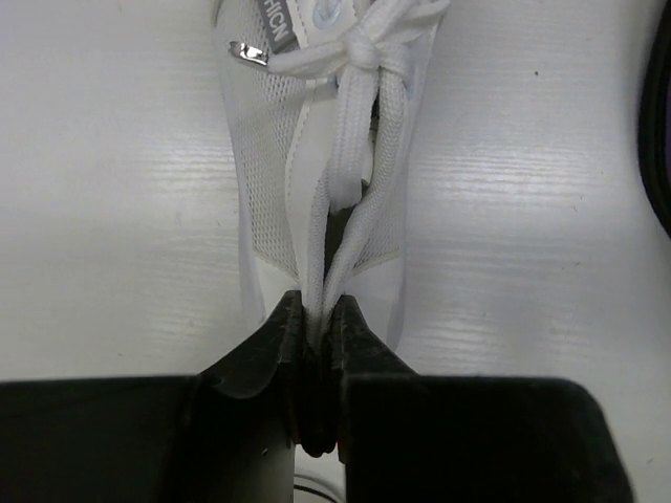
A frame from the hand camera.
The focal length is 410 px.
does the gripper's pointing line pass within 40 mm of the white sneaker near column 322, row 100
Nope.

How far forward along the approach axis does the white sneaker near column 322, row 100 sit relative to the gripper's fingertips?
Roughly 29 mm.

